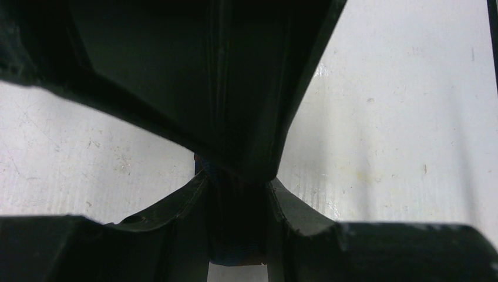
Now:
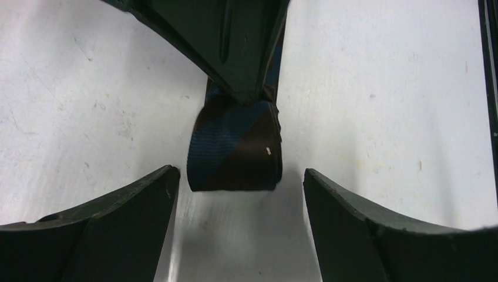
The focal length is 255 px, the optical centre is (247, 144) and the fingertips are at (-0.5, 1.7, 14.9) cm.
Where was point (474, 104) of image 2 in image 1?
[483, 95]
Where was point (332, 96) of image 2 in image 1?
[327, 105]
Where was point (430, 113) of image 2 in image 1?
[434, 111]
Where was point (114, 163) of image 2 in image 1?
[114, 198]
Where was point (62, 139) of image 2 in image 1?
[63, 181]
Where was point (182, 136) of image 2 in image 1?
[177, 165]
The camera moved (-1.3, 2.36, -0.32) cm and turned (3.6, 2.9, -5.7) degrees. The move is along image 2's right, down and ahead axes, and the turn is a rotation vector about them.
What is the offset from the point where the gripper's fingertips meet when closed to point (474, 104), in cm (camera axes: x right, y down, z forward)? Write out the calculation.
Same point in image 1: (483, 95)
Lens distortion: small
With the camera's turn undone = (483, 95) rotated by (-3.6, -2.9, 5.7) degrees = (461, 135)
Disparity in y = 135 − 104 = 31 px
Pixels from centre = 135 − 144 = -9 px
Depth = (focal length × move down − pixels from centre × move ahead) / disparity = (255 × 2.36 − (-9) × (-0.32)) / 31 = (601.8 − 2.88) / 31 = 598.92 / 31 = 19.3 cm
Right of the camera ≈ 17.5 cm
Down from the camera ≈ -3.1 cm
From the fingertips = (right, down, depth) − fingertips = (17.5, -3.1, 19.3) − (-0.5, 1.7, 14.9) = (18.0, -4.8, 4.4) cm
Between the fingers? no
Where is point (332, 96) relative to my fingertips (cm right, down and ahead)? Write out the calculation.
Same point in image 1: (327, 105)
Lens distortion: small
With the camera's turn undone = (327, 105) rotated by (-3.6, -2.9, 5.7) degrees = (315, 129)
Disparity in y = 129 − 96 = 33 px
Pixels from centre = 129 − 144 = -15 px
Depth = (focal length × move down − pixels from centre × move ahead) / disparity = (255 × 2.36 − (-15) × (-0.32)) / 33 = (601.8 − 4.8) / 33 = 597 / 33 = 18.1 cm
Right of the camera = (x − centre x) × depth / focal length = (332 − 247) × 18.1 / 255 = 6.0 cm
Down from the camera = (y − centre y) × depth / focal length = (96 − 144) × 18.1 / 255 = -3.4 cm
From the fingertips = (right, down, depth) − fingertips = (6.0, -3.4, 18.1) − (-0.5, 1.7, 14.9) = (6.5, -5.1, 3.2) cm
Between the fingers? no
